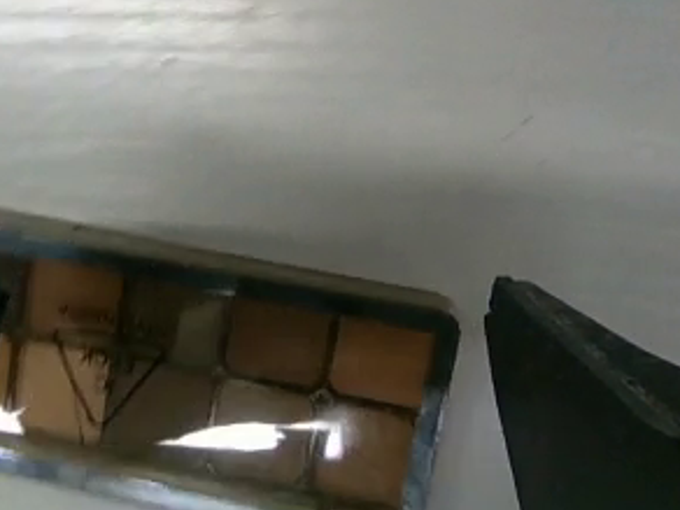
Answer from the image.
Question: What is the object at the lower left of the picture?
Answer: It is a makeup palette with a clear, shiny lid.

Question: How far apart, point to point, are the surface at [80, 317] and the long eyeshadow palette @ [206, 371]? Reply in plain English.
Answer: Measured in 3D, the distance from the surface at [80, 317] to the long eyeshadow palette @ [206, 371] is 2.8 cm.

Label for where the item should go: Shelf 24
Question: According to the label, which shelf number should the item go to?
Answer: The item should go to shelf 24.

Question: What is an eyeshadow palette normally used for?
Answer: Applying color to the eyelids.

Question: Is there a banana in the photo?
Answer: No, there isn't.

